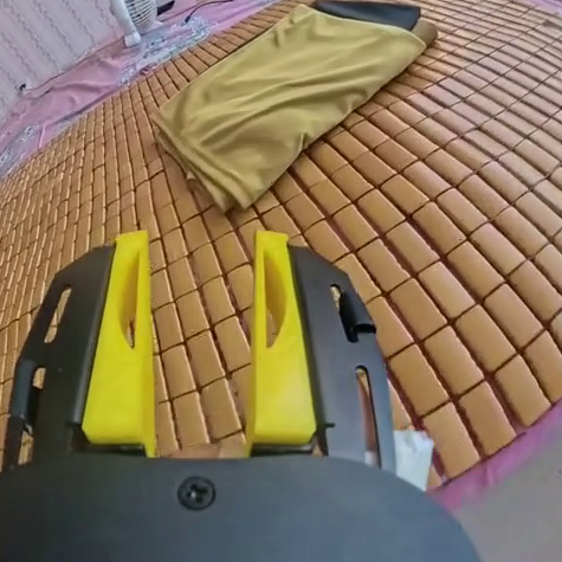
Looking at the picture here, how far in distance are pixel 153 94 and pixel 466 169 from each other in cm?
59.7

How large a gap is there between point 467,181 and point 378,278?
0.12 metres

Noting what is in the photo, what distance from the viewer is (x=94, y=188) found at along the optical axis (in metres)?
0.45

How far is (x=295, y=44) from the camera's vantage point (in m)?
0.40

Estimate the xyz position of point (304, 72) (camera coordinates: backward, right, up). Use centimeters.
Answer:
(-34.9, 3.9, 24.3)

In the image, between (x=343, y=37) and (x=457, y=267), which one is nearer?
(x=457, y=267)

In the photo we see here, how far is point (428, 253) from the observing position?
0.806ft

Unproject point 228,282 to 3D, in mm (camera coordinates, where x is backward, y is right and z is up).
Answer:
(-287, -45, -1)

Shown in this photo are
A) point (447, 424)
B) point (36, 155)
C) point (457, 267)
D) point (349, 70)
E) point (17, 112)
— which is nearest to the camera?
point (447, 424)

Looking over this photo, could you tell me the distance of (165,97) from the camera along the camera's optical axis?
0.54m

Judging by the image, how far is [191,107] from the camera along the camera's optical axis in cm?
40.1

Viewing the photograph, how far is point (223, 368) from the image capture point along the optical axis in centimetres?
25.0

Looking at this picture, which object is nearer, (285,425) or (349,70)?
(285,425)

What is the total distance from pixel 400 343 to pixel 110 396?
19.7 cm

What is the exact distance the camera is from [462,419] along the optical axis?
7.32 inches

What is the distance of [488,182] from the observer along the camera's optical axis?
0.26 meters

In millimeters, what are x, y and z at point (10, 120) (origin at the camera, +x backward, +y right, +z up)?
(-1123, -1306, 773)

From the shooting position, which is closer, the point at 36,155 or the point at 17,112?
the point at 36,155

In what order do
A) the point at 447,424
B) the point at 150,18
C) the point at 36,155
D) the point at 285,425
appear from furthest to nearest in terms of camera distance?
1. the point at 150,18
2. the point at 36,155
3. the point at 447,424
4. the point at 285,425

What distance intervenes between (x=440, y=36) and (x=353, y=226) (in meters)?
0.37

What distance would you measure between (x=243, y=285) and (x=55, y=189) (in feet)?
1.56

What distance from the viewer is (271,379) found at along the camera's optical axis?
7.3cm

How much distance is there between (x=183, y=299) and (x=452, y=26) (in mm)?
553
